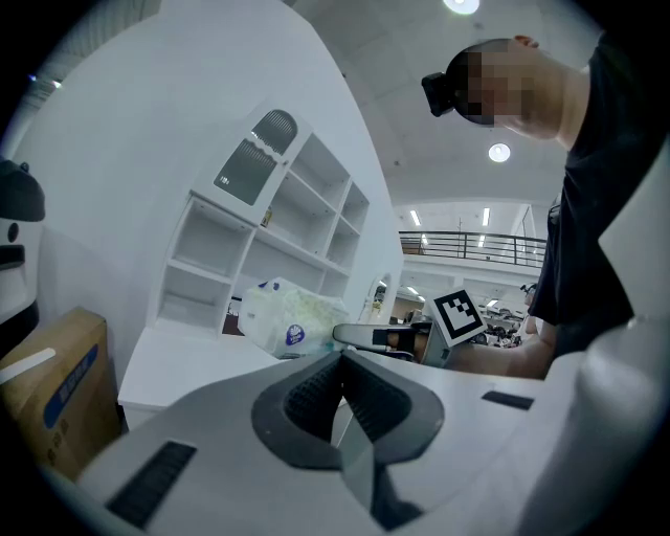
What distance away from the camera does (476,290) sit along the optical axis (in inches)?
128.52

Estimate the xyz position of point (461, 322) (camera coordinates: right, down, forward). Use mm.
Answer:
(146, 63, 152)

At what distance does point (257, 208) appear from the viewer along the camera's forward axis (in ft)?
1.94

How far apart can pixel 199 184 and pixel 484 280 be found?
187.37 inches

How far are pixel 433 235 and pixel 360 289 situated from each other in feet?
13.59

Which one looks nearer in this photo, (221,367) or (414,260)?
(221,367)

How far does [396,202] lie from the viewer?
511.1 centimetres

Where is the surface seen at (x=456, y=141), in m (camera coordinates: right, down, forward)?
(3.165, -3.352, 2.863)

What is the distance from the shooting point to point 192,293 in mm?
615

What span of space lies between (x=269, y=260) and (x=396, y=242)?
1906 mm

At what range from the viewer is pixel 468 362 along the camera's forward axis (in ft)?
0.46

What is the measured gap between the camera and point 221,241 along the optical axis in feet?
2.29

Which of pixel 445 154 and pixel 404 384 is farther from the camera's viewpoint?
pixel 445 154

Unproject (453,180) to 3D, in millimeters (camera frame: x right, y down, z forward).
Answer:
(3562, -2694, 3779)

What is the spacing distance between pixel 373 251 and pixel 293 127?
1393 mm

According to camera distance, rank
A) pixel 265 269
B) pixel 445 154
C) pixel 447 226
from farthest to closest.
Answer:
1. pixel 447 226
2. pixel 445 154
3. pixel 265 269

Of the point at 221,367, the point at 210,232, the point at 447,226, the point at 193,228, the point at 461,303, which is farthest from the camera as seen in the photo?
the point at 447,226

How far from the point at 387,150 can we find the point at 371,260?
167.66 inches

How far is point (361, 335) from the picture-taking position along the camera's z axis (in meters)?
0.20

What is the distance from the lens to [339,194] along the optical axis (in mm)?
997

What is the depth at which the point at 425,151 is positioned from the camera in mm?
3529

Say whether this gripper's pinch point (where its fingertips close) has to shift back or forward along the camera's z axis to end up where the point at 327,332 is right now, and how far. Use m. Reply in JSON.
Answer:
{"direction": "forward", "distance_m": 0.104}

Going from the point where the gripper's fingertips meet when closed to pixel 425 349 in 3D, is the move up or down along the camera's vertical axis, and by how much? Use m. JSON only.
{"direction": "down", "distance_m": 0.044}

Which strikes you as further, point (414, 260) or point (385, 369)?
point (414, 260)

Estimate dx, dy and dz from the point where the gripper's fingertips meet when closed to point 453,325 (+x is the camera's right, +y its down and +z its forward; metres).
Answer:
(0.127, 0.011, 0.042)

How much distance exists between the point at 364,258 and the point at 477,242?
426.2 cm

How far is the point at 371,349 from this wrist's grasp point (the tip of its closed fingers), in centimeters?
9.7
